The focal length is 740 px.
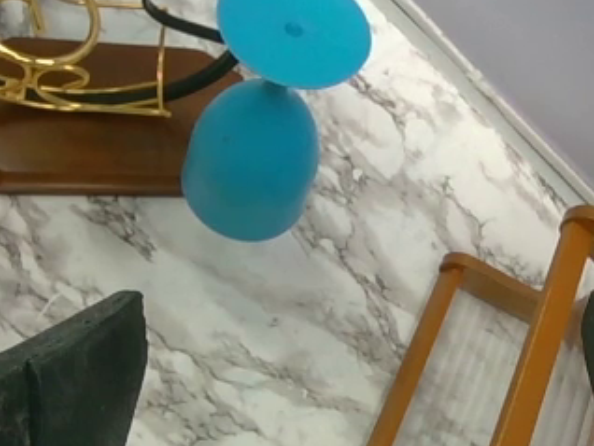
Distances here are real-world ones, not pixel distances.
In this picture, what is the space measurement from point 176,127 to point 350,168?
0.148 metres

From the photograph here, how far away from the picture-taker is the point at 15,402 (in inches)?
4.03

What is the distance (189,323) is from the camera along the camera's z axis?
0.560 m

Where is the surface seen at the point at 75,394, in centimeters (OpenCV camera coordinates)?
(-3.4, 2.7, 12.0)

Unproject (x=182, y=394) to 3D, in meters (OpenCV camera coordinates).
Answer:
(-0.080, 0.121, 0.537)

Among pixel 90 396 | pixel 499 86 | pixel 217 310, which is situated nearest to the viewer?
pixel 90 396

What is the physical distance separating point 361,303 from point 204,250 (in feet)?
0.424

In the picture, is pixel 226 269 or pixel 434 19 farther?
pixel 434 19

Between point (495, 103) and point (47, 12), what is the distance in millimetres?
411

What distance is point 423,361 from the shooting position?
54.9cm

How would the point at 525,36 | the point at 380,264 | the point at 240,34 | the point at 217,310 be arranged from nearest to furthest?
the point at 240,34 < the point at 217,310 < the point at 380,264 < the point at 525,36

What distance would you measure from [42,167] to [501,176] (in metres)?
0.387

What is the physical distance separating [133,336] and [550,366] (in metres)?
0.335

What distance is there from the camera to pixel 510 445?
0.397 meters

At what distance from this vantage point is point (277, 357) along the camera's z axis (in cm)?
56.0

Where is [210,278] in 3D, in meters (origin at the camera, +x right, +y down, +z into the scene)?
(-0.065, 0.043, 0.576)

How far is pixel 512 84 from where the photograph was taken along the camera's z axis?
2.274 ft

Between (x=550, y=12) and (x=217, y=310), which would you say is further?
(x=550, y=12)

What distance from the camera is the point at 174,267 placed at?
57.6 centimetres

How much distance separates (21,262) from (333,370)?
0.239m

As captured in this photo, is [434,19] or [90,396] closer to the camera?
[90,396]

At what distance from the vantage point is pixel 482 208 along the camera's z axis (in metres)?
0.646

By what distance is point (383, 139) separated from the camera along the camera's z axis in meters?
0.657
